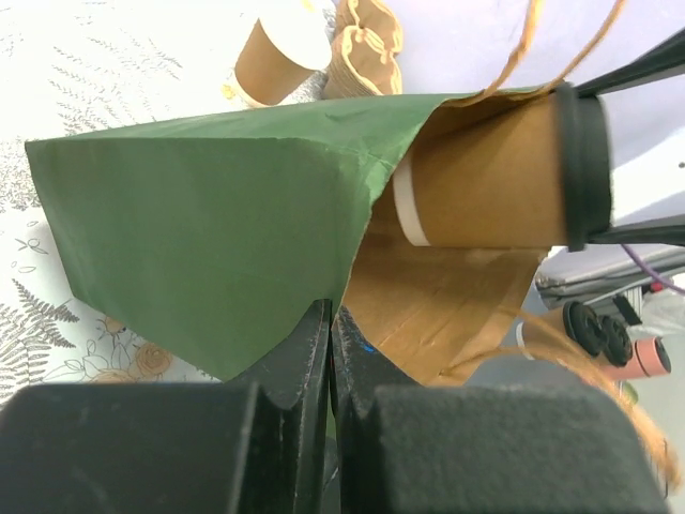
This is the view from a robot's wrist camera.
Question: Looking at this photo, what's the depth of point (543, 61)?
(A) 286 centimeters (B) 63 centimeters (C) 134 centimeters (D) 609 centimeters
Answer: B

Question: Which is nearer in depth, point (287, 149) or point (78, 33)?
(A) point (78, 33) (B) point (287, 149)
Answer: B

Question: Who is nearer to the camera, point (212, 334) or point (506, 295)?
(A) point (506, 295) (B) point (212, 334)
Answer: B

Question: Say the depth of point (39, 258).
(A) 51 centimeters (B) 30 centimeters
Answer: B

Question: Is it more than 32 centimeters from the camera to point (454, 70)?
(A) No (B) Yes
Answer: B

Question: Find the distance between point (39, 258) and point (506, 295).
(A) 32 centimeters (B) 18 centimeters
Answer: A

